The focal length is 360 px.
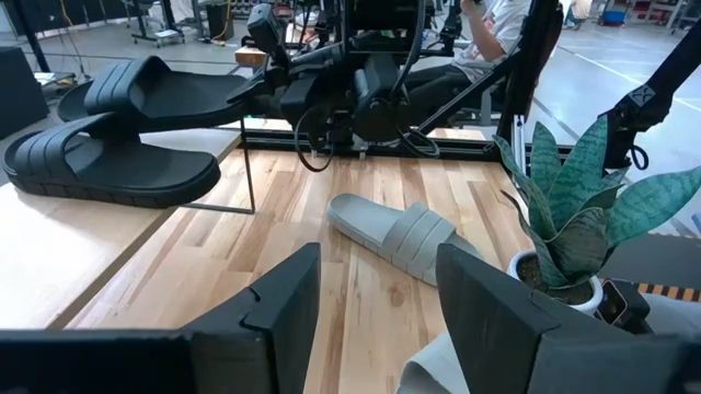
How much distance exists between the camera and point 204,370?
0.131 ft

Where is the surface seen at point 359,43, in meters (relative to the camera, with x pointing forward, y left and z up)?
(0.402, -0.008, 0.179)

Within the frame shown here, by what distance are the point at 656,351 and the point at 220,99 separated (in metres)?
0.47

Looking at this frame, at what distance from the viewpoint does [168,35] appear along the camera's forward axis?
16.065 ft

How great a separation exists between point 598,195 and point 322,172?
519 mm

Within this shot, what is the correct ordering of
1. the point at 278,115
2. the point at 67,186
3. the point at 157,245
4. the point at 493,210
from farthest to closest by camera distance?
the point at 493,210 → the point at 157,245 → the point at 278,115 → the point at 67,186

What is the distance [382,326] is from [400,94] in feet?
0.89

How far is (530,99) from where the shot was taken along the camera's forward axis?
2.382ft

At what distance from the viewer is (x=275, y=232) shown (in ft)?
1.87

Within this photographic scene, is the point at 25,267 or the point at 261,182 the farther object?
the point at 261,182

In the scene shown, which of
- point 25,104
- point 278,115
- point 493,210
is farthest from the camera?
point 25,104

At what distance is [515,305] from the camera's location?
2.60 inches

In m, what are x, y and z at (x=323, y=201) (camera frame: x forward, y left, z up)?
(0.650, 0.054, -0.002)

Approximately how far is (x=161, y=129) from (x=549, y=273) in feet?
1.53

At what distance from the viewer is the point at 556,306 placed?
0.07 metres

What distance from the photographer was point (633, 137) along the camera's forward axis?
74.2 centimetres

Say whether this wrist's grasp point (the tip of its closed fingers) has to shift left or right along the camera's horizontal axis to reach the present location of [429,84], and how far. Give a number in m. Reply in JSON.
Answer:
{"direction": "right", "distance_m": 0.064}

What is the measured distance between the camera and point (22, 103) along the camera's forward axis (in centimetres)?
277.4

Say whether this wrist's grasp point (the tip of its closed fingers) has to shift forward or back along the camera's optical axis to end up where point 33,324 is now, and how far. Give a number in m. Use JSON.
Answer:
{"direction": "forward", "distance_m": 0.136}

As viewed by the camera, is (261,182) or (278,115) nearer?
(278,115)

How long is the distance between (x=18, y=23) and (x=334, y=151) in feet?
15.06

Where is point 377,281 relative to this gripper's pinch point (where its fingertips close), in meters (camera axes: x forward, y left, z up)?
(0.381, -0.023, -0.093)

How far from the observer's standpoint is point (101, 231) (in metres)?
0.33

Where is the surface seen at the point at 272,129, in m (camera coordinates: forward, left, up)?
(0.863, 0.196, 0.173)

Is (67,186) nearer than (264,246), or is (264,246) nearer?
(67,186)

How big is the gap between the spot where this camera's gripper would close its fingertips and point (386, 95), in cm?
28.9

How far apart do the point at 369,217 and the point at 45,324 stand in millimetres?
400
